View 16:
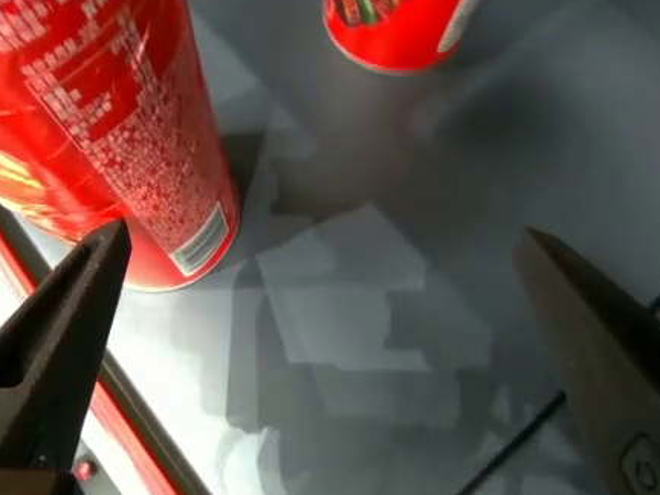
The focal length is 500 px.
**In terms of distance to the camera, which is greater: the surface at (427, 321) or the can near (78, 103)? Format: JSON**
{"result": "surface at (427, 321)"}

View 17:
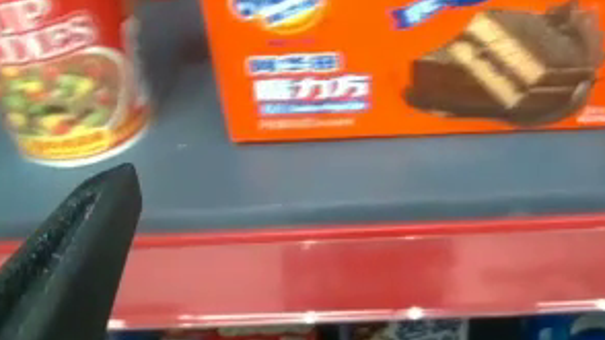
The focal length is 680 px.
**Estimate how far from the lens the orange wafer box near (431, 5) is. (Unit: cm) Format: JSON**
{"result_cm": 26.5}

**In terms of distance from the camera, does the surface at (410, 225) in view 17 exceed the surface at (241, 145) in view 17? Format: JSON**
{"result": false}

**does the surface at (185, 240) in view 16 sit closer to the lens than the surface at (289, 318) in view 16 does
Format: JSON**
{"result": true}

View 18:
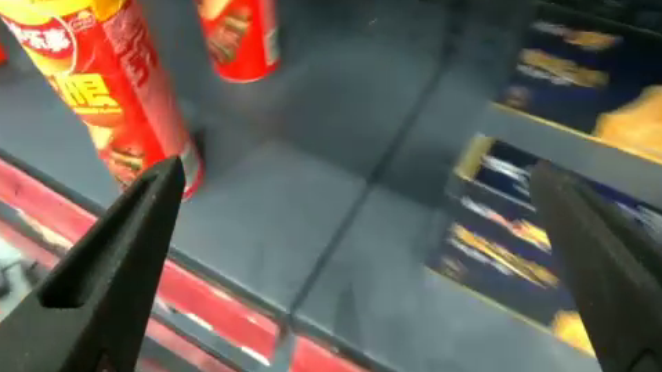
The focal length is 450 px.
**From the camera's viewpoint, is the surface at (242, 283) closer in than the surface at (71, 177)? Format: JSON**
{"result": true}

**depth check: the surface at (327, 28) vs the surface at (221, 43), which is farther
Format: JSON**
{"result": "surface at (327, 28)"}

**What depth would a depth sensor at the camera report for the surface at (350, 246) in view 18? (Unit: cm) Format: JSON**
{"result_cm": 33.4}

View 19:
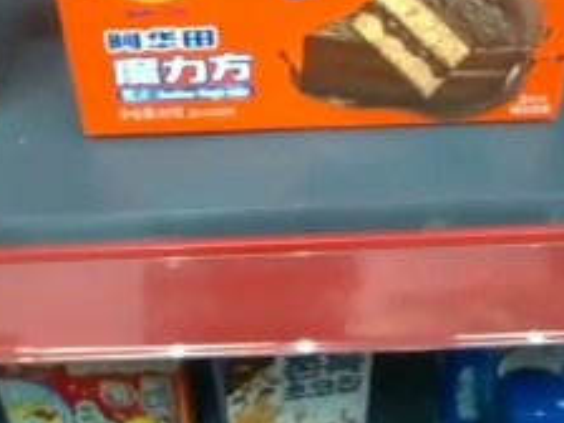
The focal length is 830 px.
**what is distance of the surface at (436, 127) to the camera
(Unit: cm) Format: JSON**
{"result_cm": 30.9}

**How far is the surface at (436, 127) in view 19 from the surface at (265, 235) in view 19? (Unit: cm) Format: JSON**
{"result_cm": 8.0}

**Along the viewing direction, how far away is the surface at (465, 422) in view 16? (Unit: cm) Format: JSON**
{"result_cm": 20.1}

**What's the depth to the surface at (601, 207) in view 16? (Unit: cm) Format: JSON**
{"result_cm": 23.8}

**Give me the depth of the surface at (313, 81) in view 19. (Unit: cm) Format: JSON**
{"result_cm": 29.2}

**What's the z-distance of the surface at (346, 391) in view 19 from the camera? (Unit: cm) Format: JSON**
{"result_cm": 59.0}

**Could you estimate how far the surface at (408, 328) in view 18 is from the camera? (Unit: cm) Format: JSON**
{"result_cm": 29.9}

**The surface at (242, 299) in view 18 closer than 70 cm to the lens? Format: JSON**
{"result": true}

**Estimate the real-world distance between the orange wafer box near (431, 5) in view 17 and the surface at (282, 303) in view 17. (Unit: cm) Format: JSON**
{"result_cm": 13.3}

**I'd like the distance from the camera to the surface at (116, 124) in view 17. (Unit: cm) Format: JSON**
{"result_cm": 30.7}

